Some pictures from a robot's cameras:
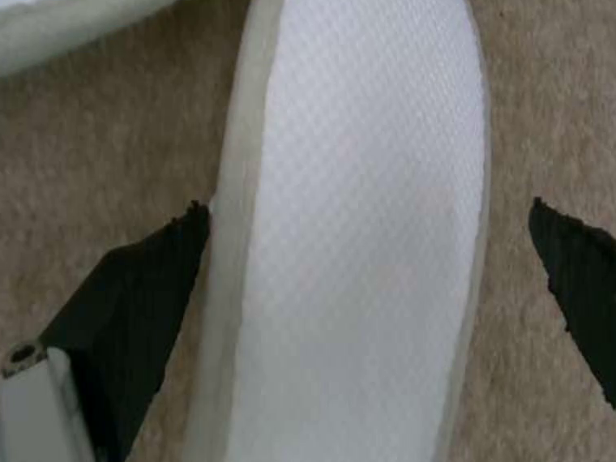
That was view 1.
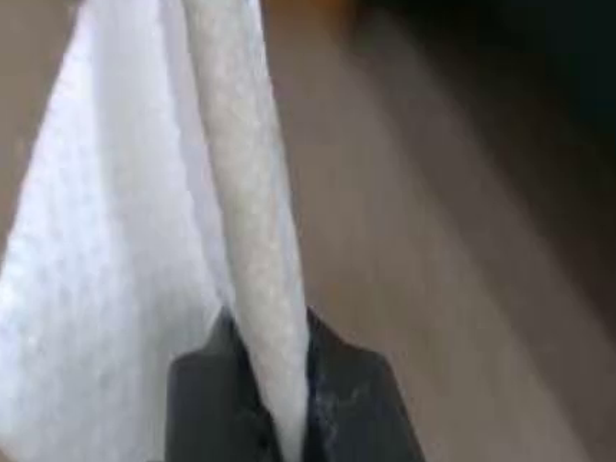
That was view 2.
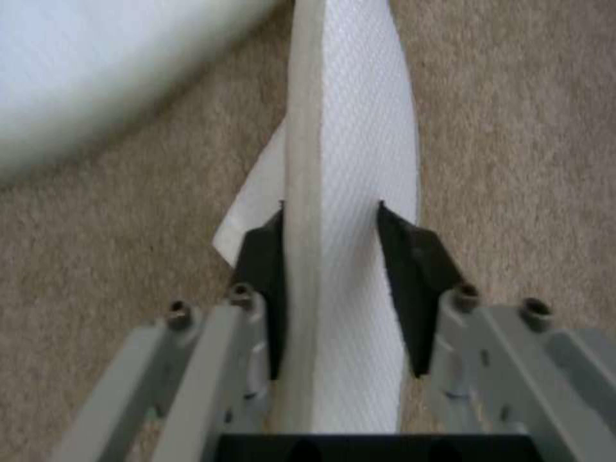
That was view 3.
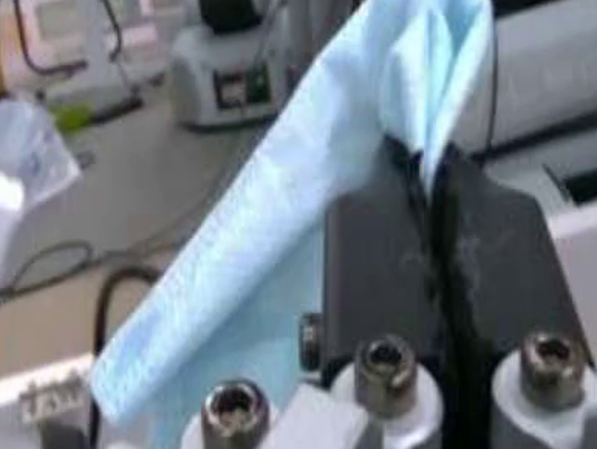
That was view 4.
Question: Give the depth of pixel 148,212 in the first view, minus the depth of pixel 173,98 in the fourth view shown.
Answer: -217.9 cm

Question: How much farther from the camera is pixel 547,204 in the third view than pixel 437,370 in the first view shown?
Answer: 10.1 cm

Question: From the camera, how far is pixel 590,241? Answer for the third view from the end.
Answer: Approximately 93.5 cm

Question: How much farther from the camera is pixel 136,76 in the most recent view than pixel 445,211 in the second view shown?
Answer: 185.9 cm

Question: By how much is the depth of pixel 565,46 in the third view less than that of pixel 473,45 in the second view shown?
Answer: 92.7 cm

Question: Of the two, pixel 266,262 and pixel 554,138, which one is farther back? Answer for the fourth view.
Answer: Pixel 554,138

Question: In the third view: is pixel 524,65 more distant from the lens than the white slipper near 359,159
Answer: Yep

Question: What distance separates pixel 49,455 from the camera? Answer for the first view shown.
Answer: Approximately 6.0 cm

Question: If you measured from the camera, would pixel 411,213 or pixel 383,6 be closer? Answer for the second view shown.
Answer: Pixel 411,213

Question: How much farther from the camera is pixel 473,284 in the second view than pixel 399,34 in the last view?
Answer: 66.3 cm

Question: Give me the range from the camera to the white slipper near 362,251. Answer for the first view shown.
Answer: Approximately 12.3 cm

